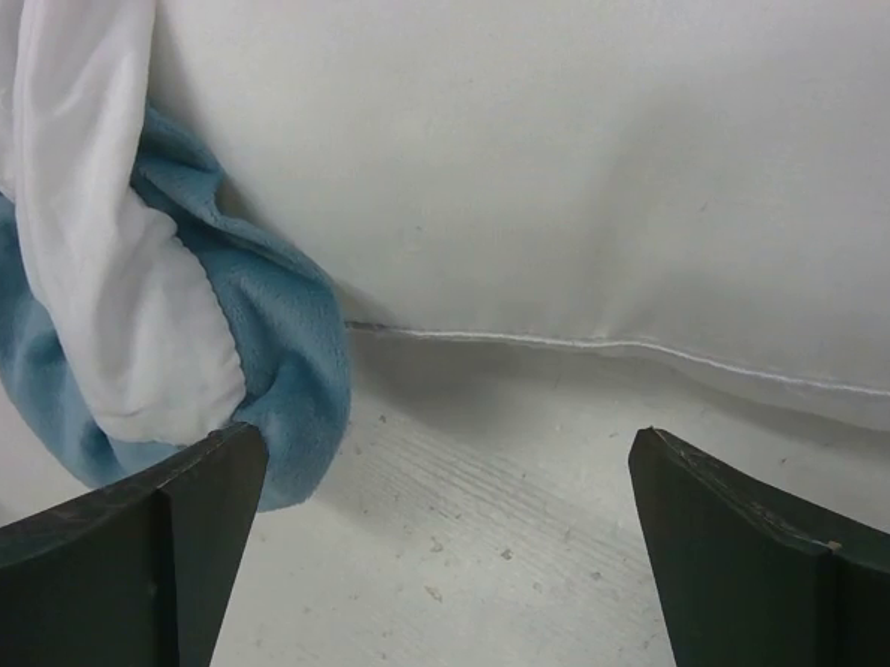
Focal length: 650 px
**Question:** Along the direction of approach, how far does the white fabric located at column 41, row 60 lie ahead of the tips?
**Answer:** 87 millimeters.

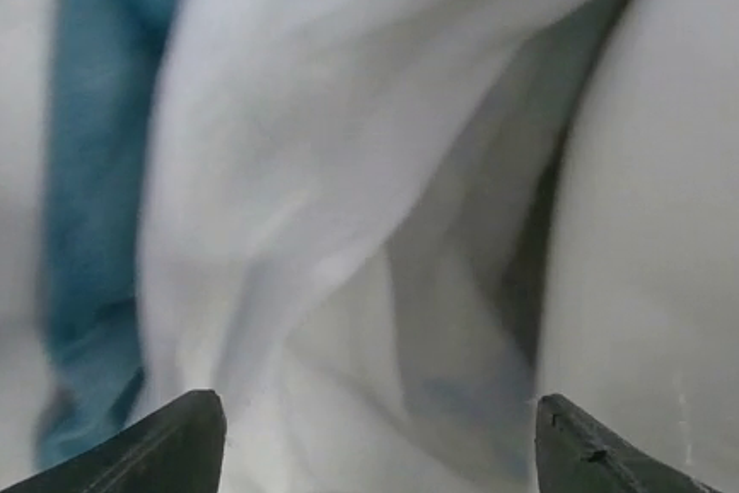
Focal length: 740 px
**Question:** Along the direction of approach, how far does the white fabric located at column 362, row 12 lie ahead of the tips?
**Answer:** 85 millimeters.

